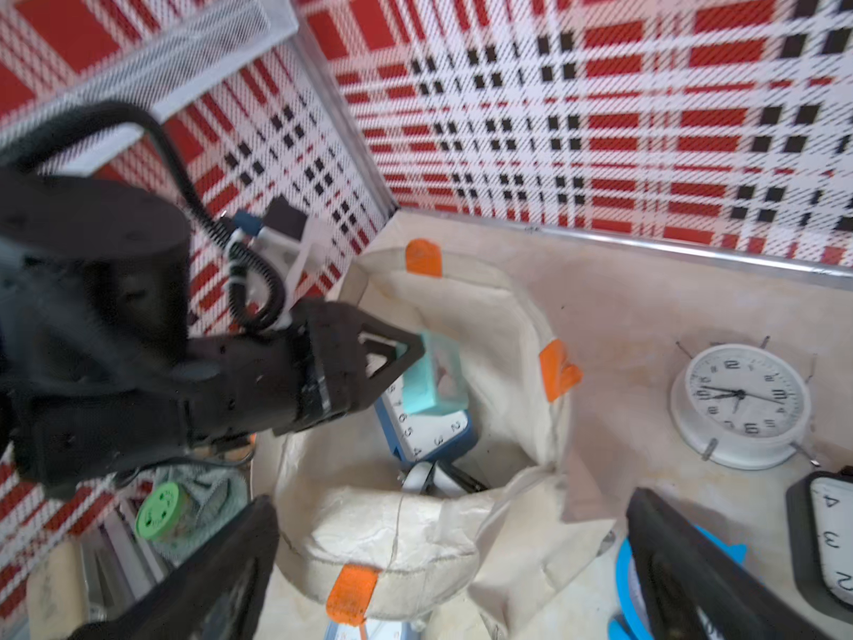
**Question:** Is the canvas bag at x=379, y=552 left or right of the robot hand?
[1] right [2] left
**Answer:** 2

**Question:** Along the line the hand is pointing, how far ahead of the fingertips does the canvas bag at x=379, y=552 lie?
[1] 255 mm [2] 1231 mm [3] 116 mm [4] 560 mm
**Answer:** 3

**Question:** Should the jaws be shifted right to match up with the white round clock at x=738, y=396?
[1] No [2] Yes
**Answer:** 2

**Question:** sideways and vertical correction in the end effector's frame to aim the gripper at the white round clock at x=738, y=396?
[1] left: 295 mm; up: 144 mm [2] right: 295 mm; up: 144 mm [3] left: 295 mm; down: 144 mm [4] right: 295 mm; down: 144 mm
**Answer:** 4

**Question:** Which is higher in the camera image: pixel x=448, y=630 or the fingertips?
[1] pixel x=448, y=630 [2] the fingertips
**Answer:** 2

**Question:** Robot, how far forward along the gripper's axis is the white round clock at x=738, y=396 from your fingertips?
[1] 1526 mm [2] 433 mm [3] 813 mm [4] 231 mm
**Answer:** 4

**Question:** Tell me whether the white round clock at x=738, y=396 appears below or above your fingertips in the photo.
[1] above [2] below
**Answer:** 1

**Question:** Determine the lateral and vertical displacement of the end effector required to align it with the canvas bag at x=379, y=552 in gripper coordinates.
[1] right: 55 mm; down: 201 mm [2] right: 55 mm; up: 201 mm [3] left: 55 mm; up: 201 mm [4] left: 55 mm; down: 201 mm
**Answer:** 4

